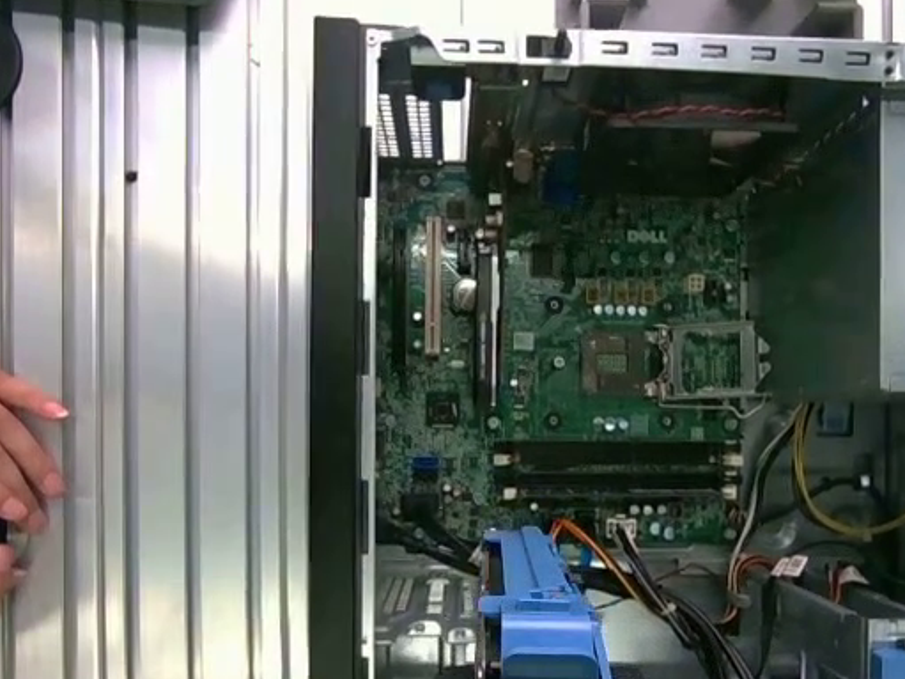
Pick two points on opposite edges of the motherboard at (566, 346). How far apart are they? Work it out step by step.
True size ~ 20.8 cm
Opposite edges: (560, 516), (572, 199)
Size in the image = sqrt((572 - 560)**2 + (516 - 199)**2) = 317 px
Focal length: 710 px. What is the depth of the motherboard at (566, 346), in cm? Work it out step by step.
Depth = focal length * true size / size in the image = 710 * 20.8 / 317 = 46.6 cm
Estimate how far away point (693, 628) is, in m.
0.406
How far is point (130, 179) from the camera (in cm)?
47.1
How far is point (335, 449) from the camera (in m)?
0.296
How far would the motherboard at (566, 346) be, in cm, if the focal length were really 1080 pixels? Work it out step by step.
Depth = focal length * true size / size in the image = 1080 * 20.8 / 317 = 70.9 cm
